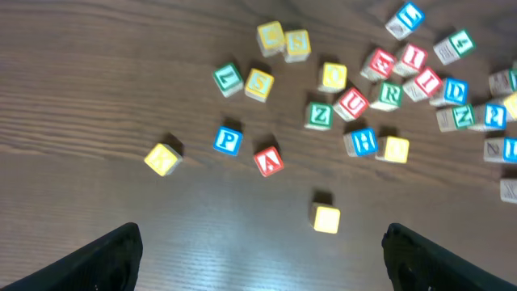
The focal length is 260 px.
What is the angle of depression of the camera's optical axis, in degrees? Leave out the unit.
87
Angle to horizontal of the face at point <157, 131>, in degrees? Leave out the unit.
0
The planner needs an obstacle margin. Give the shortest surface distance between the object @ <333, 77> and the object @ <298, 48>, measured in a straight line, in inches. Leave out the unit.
1
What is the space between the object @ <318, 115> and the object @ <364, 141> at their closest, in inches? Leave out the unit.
1
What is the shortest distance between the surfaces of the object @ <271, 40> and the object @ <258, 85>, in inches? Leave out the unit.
1
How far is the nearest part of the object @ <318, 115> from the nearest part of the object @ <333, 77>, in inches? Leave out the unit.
1
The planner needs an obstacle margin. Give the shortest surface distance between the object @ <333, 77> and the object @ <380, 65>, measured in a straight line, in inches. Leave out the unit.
1
